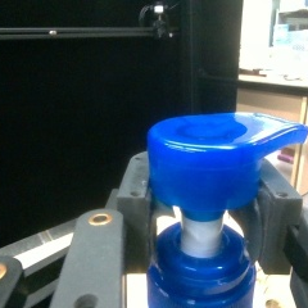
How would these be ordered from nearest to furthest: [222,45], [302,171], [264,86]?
[264,86] < [222,45] < [302,171]

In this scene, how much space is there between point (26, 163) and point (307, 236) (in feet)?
4.18

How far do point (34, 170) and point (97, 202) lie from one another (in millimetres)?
373

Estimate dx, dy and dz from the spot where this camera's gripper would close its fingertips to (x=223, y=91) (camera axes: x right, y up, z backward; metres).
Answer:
(0.352, 0.333, -1.332)

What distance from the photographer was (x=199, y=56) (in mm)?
1493

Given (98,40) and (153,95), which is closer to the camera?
(98,40)

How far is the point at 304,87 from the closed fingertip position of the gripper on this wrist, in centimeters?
120.0

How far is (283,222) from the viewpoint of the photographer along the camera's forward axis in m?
0.08

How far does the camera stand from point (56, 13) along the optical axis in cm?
118.2

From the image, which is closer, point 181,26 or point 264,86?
point 264,86

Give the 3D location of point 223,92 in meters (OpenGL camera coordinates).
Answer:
(0.368, 0.320, -1.446)

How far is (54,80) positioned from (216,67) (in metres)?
0.80

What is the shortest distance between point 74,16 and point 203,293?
1.35m

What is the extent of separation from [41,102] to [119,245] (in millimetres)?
1223

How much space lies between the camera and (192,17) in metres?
1.41

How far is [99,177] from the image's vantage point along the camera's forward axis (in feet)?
4.71

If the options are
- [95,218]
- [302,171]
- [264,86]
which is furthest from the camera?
[302,171]

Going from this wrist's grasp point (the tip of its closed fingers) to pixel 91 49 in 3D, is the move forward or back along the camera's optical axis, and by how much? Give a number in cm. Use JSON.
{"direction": "forward", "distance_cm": 114.3}

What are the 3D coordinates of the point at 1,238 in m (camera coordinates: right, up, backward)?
(-0.647, -0.359, -1.224)

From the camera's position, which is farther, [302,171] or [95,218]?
[302,171]

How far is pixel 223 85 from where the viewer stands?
4.691ft

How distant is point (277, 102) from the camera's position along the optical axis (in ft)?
5.64

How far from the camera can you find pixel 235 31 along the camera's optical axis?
1.31 metres

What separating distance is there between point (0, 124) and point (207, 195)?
3.966 ft

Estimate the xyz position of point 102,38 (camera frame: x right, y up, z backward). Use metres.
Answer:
(-0.233, 0.519, -1.272)

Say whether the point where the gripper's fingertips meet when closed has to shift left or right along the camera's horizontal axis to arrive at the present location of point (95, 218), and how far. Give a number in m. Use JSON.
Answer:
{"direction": "left", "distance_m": 0.031}

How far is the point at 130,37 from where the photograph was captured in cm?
134.1
